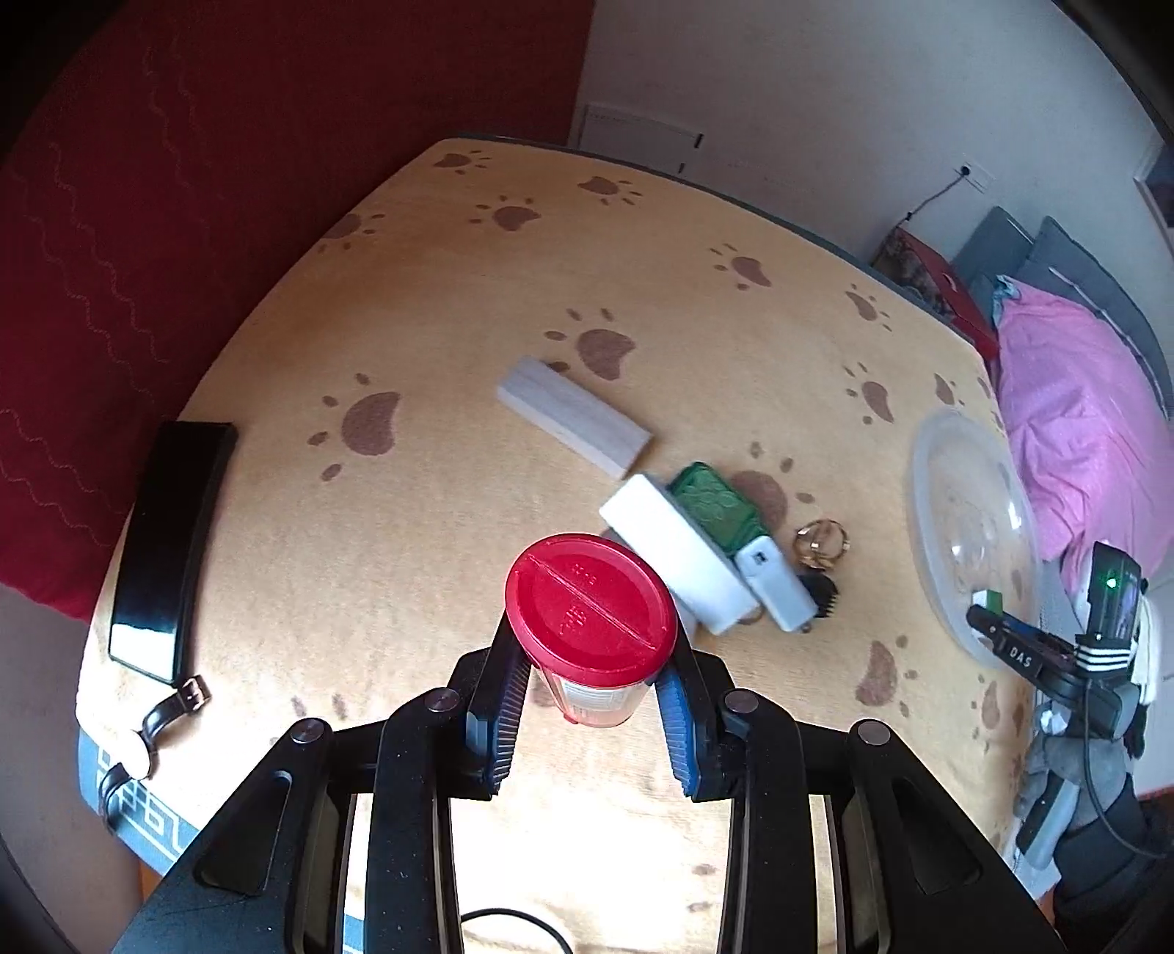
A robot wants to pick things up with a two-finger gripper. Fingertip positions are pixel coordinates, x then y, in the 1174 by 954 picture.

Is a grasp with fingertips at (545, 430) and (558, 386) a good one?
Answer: No

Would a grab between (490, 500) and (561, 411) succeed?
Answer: No

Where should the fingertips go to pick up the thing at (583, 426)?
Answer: [[543, 450], [594, 391]]

